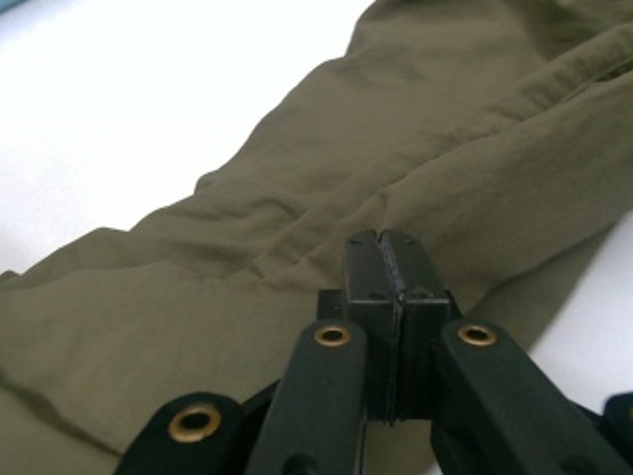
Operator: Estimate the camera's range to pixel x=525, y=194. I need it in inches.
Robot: 5.6 in.
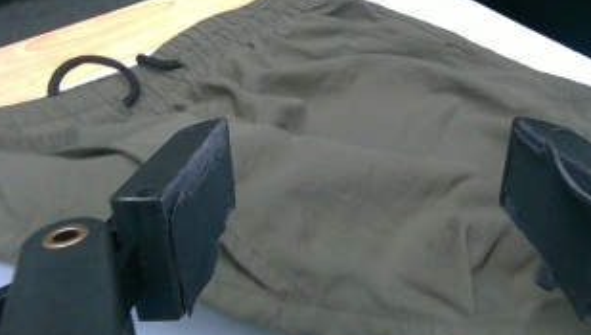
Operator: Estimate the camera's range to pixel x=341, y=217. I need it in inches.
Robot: 9.3 in.
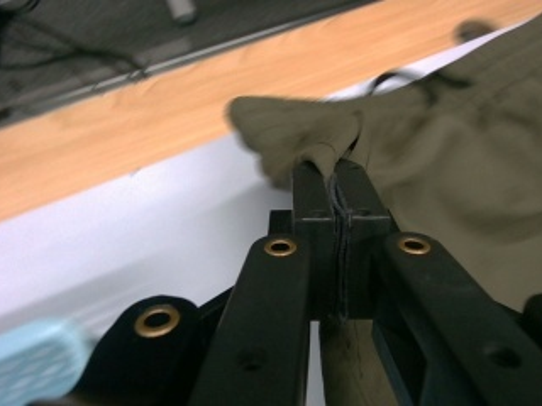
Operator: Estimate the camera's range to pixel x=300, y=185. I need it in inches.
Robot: 4.1 in.
